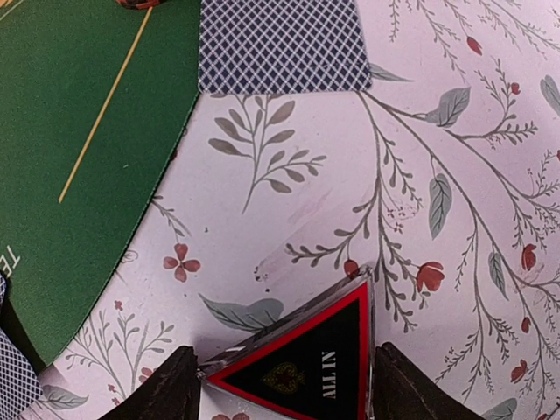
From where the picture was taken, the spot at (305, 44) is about 100 mm away.
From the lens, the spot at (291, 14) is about 101 mm away.
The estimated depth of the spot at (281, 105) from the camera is 99 mm.
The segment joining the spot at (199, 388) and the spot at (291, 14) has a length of 137 mm.
